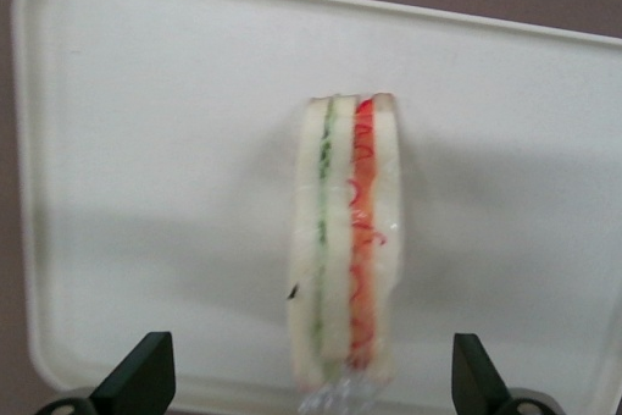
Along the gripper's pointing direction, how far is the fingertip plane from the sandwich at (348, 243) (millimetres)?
approx. 54 millimetres
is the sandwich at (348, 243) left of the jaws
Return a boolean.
false
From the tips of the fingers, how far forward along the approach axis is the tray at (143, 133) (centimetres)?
approx. 11.9 centimetres
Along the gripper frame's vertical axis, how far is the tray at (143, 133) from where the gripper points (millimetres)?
65 millimetres up
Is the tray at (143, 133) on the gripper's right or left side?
left
